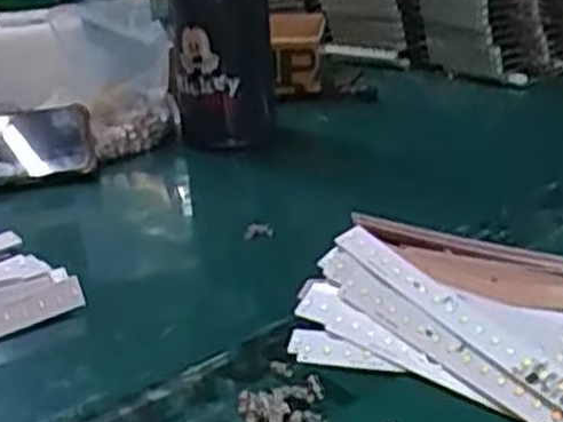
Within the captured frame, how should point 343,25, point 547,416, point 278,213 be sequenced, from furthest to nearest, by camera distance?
point 343,25 → point 278,213 → point 547,416

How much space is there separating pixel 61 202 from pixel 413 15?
0.42 m

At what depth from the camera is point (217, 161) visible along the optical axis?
753 mm

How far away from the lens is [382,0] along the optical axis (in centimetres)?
91.4

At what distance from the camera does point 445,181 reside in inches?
35.91

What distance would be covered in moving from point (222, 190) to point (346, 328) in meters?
0.34

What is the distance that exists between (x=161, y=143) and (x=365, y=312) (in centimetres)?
39.0

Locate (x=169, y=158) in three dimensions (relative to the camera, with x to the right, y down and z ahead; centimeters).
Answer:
(-9.3, -4.4, 75.2)

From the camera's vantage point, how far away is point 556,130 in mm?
933

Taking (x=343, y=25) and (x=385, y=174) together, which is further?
(x=343, y=25)

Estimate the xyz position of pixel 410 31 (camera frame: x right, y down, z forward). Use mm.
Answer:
(132, -184, 933)

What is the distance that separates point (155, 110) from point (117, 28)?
8.3 centimetres

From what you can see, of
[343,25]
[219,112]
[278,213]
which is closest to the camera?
[219,112]

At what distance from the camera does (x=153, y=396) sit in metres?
0.42

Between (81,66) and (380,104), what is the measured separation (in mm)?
272

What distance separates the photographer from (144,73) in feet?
2.83

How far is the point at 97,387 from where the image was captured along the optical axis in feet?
1.41

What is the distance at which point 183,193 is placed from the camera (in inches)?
30.05

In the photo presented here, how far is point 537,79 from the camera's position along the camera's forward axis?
852 mm

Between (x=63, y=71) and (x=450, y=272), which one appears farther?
(x=63, y=71)

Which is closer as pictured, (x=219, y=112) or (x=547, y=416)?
(x=547, y=416)

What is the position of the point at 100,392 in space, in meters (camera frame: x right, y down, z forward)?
(-0.086, 0.086, 0.427)

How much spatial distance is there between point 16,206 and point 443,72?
44.2cm
